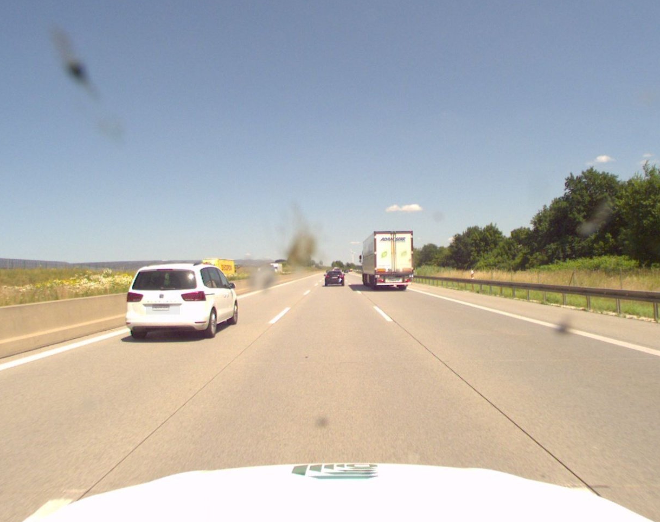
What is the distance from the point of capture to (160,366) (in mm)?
8275

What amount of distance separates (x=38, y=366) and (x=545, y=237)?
266 feet

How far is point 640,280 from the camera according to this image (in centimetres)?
2780

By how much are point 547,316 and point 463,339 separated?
5.89 meters

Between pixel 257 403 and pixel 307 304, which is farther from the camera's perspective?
pixel 307 304

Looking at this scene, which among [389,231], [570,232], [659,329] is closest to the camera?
[659,329]

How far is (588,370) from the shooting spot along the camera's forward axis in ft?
24.8

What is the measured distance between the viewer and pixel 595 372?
736cm

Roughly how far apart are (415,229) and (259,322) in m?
21.2

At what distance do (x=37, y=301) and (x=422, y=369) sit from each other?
8.38 metres

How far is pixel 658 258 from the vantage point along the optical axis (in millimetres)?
37238

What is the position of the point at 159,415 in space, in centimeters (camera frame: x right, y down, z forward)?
(-178, 159, 545)

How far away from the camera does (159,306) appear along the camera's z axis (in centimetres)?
889

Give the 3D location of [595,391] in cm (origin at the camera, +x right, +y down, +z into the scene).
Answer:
(317, 154, 629)

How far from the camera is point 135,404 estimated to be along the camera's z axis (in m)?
5.95

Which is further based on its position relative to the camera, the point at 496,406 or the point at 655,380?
the point at 655,380

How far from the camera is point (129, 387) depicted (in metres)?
6.92

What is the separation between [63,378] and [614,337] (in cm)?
1036

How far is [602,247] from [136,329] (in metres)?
57.4

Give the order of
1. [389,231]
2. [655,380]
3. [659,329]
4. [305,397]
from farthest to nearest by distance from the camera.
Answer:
[389,231]
[659,329]
[655,380]
[305,397]

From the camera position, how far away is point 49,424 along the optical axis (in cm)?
523

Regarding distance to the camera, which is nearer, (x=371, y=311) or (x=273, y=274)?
(x=371, y=311)

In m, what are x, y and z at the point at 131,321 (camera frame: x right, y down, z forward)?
(-3.28, 0.98, 8.66)
